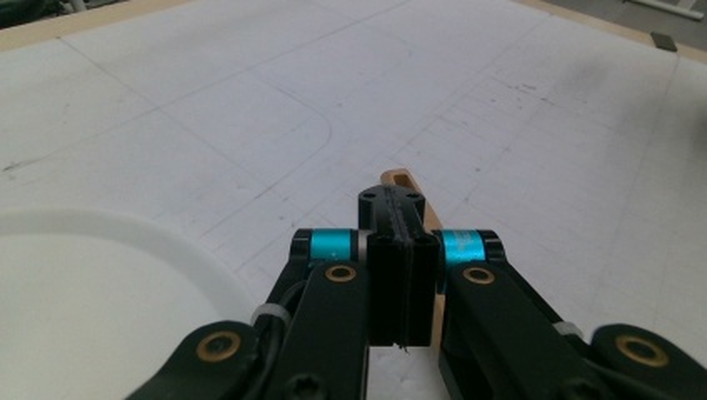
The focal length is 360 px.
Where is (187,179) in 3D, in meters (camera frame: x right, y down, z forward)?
(-0.085, -0.011, 0.184)

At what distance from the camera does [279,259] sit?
157 mm

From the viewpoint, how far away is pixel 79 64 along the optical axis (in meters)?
0.247

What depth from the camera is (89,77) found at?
0.237 metres

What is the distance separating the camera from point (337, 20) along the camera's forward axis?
1.105 ft

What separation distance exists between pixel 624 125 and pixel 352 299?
28.6 centimetres

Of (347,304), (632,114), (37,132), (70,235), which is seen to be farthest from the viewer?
(632,114)

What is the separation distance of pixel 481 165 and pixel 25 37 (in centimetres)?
33.3

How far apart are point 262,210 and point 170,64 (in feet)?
0.517

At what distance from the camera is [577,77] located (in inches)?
11.99

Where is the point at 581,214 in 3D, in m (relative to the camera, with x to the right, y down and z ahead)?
(0.122, 0.008, 0.194)

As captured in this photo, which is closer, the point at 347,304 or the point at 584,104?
the point at 347,304

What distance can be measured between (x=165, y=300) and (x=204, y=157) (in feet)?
0.295

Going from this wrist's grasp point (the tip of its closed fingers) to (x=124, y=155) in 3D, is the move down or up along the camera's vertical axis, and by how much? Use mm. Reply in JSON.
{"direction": "up", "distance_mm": 31}

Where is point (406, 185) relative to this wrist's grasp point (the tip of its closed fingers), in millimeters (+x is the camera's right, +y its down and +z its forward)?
(17, -15, 68)

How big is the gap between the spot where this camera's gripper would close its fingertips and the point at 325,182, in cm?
8.3

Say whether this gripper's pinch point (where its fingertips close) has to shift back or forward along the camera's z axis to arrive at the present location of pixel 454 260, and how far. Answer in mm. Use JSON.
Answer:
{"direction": "back", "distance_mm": 39}

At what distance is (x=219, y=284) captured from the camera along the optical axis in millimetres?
136

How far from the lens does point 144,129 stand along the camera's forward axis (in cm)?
20.7

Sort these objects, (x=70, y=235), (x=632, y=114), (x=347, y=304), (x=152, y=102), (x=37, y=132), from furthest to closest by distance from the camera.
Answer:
(x=632, y=114)
(x=152, y=102)
(x=37, y=132)
(x=70, y=235)
(x=347, y=304)

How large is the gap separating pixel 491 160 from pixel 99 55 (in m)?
0.279

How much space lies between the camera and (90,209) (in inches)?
6.01

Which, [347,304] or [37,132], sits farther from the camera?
[37,132]

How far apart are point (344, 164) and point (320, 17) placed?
0.206 meters

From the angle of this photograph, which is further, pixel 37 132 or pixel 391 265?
pixel 37 132

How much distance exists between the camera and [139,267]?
13.7cm

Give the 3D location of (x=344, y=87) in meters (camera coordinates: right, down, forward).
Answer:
(-0.007, -0.080, 0.258)
